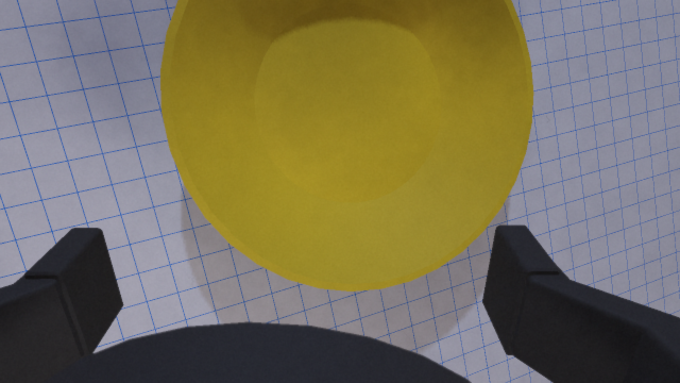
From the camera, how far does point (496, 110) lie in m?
0.190

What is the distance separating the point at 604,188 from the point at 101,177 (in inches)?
9.56

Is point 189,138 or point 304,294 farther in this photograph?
point 304,294

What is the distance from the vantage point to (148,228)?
17.1cm

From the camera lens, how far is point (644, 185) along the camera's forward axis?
0.241m

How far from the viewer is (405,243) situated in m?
0.185

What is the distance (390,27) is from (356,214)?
0.082 meters

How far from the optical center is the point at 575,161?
0.226 m

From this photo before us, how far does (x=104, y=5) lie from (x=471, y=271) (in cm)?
19.5

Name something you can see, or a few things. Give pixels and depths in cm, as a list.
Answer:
- plate (347, 129): 18.5 cm

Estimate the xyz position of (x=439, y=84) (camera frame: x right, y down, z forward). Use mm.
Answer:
(45, -48, 195)

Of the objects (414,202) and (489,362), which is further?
(489,362)

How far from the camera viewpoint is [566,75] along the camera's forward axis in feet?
0.718

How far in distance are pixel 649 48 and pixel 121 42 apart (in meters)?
0.258

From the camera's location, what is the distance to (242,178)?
167 millimetres

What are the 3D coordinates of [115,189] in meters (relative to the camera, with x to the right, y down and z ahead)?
(-0.086, -0.001, 0.166)

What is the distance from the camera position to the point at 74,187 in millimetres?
162
